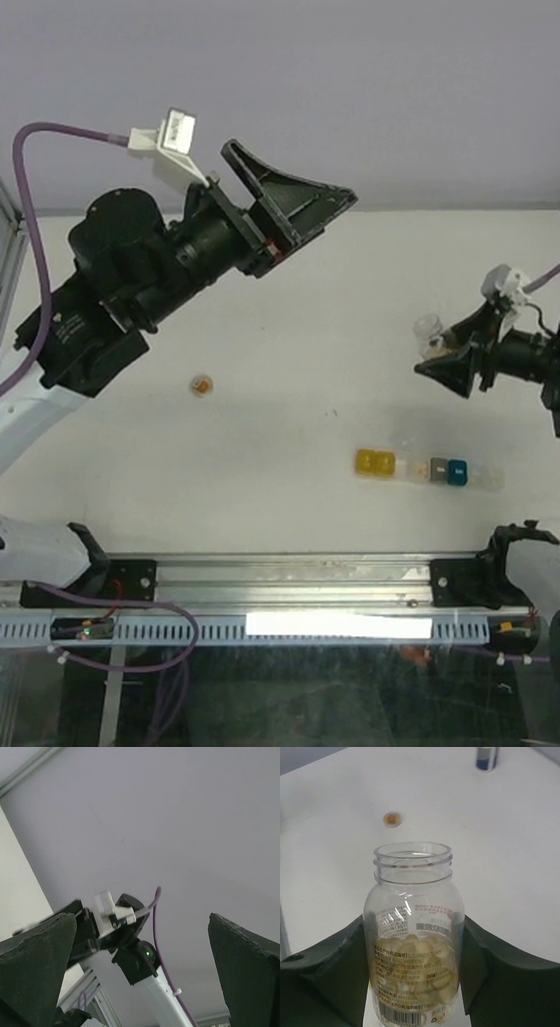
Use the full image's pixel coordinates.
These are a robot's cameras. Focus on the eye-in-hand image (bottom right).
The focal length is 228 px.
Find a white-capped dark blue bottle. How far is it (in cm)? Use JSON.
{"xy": [486, 757], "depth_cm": 53.0}
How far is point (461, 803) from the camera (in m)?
0.523
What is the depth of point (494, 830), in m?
0.471
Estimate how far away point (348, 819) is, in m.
0.548
